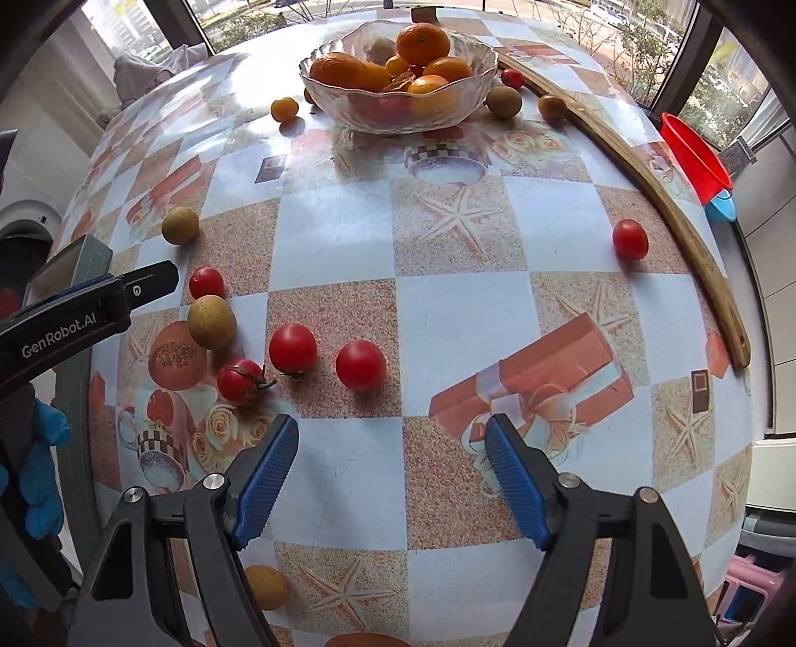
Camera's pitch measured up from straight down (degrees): 16
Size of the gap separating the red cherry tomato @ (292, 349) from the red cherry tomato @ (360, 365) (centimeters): 1.2
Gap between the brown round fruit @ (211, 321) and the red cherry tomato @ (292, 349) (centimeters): 2.6
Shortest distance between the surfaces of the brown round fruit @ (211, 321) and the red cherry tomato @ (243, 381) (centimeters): 1.4
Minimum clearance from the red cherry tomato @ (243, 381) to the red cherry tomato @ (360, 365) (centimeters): 2.9
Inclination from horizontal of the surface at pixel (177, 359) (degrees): 0
